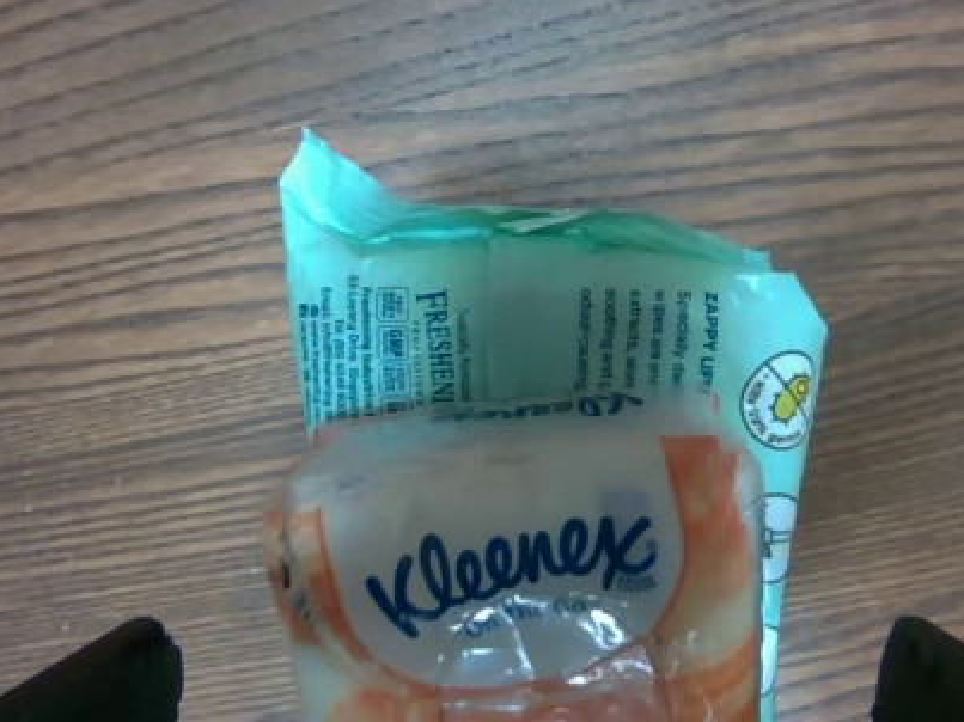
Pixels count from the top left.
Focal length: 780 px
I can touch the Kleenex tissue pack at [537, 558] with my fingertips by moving 0 centimetres to the right, 2 centimetres up and 1 centimetre back.
